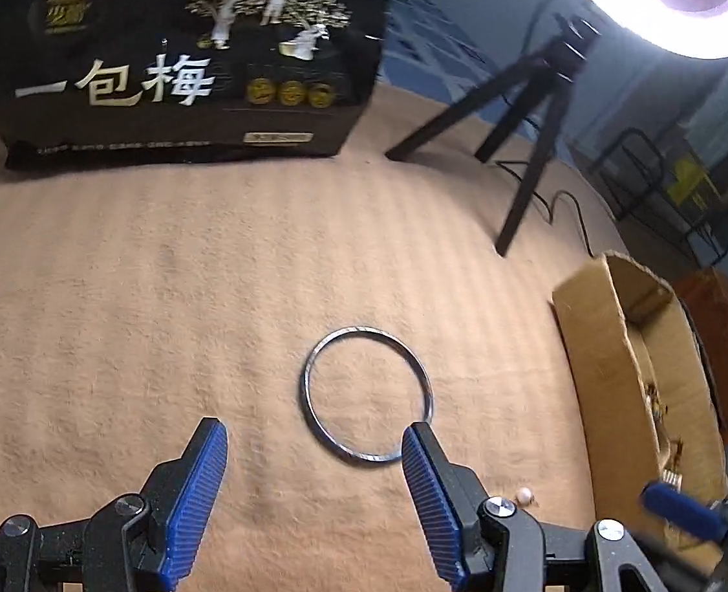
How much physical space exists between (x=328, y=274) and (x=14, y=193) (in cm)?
19.7

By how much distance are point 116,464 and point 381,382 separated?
131 mm

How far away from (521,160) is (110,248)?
1.481ft

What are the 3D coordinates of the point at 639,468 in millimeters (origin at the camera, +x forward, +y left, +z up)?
(189, -178, -101)

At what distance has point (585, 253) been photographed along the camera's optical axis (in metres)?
0.402

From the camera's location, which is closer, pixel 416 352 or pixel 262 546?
pixel 262 546

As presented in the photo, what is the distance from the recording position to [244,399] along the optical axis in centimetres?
16.5

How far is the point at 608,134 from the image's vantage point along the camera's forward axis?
1.805 meters

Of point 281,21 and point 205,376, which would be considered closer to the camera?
point 205,376

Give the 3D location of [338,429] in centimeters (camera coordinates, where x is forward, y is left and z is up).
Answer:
(17.6, 1.1, -6.1)

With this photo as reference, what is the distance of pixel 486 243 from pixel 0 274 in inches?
13.00

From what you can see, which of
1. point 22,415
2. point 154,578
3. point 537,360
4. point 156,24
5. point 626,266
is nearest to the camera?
point 154,578

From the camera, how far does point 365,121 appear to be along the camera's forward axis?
0.338 metres

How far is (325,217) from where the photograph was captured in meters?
0.247

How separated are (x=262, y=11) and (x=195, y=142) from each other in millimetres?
91

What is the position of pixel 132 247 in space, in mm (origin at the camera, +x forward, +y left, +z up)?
(179, 117, 27)

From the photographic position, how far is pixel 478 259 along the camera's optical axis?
294 millimetres

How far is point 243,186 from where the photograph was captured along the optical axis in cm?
23.3

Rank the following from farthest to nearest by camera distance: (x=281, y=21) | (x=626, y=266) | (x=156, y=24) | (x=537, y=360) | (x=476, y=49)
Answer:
(x=476, y=49)
(x=626, y=266)
(x=537, y=360)
(x=281, y=21)
(x=156, y=24)

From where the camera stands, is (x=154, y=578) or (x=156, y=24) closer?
(x=154, y=578)

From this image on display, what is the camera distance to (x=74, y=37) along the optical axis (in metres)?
0.131

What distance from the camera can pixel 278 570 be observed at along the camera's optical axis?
0.427 feet

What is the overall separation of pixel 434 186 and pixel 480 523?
11.35 inches
